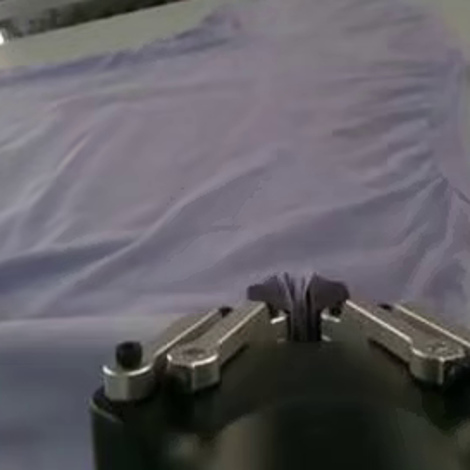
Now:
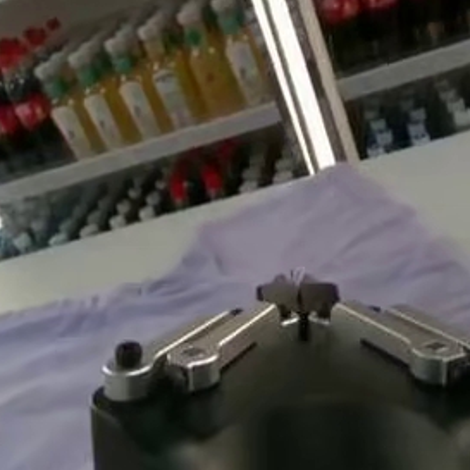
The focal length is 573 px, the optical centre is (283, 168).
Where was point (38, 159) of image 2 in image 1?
out of view
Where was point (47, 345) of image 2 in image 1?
[92, 79]
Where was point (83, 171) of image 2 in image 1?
out of view
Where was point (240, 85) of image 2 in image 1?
out of view
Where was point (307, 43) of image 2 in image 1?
out of view
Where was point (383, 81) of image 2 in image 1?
out of view
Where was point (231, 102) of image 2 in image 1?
out of view
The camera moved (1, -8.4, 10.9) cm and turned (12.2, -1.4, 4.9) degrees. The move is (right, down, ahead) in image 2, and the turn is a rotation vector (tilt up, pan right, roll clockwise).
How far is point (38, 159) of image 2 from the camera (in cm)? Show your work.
In image 1: out of view, so can't triangulate
Depth by eye ≈ 113.2 cm
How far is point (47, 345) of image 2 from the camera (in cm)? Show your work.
In image 1: (92, 79)
Lens distortion: small
With the camera's turn undone = (92, 79) rotated by (-12.2, 1.4, -4.9) degrees = (107, 218)
Parallax in y = 218 - 345 = -127 px
Pixels from centre = 218 - 168 = 50 px
Depth = (focal length × move down - pixels from centre × move ahead) / parallax = (573 × (-8.4) - 50 × 10.9) / (-127) = (-4813.2 - 545) / (-127) = -5358.2 / (-127) = 42.2 cm
